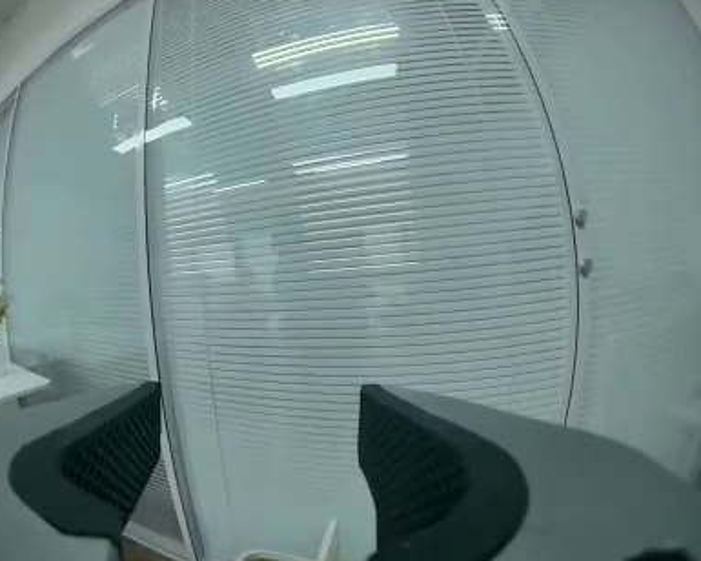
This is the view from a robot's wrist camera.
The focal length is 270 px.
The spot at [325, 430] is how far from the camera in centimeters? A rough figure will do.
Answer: Approx. 63 centimeters.
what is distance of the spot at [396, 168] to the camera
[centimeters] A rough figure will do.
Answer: Approx. 54 centimeters.
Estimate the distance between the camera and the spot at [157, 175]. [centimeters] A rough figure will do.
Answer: Approx. 56 centimeters.
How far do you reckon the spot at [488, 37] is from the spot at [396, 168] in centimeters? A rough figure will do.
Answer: Approx. 40 centimeters.
